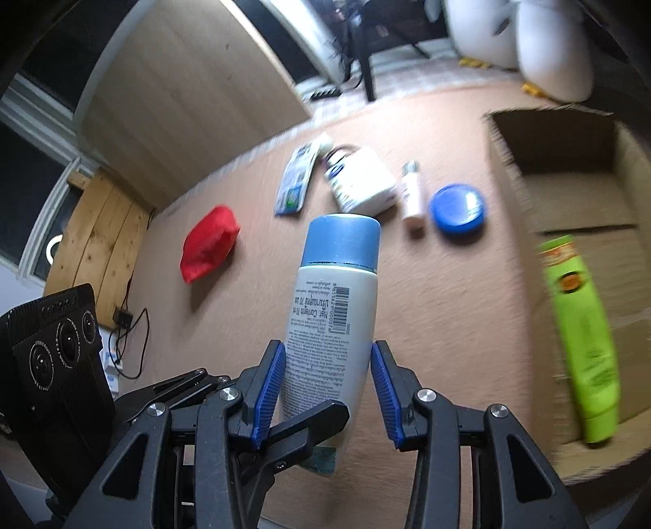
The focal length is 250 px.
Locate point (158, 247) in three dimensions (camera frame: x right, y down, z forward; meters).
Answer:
(-0.434, -0.088, 0.539)

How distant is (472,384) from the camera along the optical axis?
150 millimetres

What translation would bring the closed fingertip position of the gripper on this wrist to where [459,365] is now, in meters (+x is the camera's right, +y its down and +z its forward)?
(0.097, 0.025, 0.031)

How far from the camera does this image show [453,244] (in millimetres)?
193

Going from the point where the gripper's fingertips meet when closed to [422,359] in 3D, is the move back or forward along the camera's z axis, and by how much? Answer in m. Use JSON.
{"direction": "forward", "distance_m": 0.047}

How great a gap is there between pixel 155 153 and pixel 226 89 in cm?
27.3

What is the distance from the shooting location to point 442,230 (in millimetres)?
201

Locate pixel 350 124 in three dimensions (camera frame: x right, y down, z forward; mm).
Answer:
(36, -233, 319)

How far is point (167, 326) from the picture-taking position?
382mm

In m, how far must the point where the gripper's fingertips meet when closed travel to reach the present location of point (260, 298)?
0.171

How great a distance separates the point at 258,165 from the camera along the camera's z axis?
15.80 inches

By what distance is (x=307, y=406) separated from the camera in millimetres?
97

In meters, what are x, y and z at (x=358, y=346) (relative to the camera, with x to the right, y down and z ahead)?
(0.013, 0.026, 0.099)

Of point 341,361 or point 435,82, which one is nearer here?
point 341,361

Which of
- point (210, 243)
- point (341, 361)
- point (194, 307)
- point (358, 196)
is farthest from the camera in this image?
point (194, 307)

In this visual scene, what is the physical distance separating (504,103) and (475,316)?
11.27 inches

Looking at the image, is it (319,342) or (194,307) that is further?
(194,307)

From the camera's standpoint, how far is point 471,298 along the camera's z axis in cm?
17.1

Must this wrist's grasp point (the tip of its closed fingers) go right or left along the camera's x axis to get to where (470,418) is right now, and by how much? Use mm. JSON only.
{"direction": "right", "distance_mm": 46}

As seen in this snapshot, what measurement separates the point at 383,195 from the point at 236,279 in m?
0.211

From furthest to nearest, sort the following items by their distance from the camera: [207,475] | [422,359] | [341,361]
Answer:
[422,359] → [341,361] → [207,475]

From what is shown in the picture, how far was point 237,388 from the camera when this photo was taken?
76 millimetres

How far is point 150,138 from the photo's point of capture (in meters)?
0.414

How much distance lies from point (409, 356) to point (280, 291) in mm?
152

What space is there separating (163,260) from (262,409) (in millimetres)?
550

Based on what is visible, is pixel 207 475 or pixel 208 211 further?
pixel 208 211

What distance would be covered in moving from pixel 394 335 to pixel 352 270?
0.112 m
